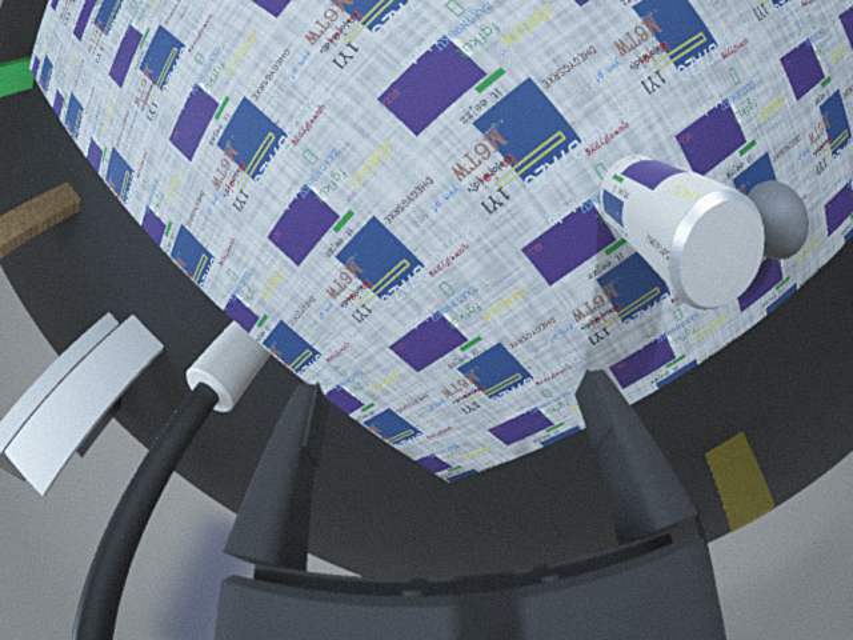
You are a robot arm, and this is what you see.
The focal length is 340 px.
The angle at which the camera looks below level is 55°.
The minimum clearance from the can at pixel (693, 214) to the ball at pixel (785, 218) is 2.7 in.
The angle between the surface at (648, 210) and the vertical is 0°.
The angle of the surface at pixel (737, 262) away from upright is 90°.
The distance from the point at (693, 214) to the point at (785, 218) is 6.1 in.
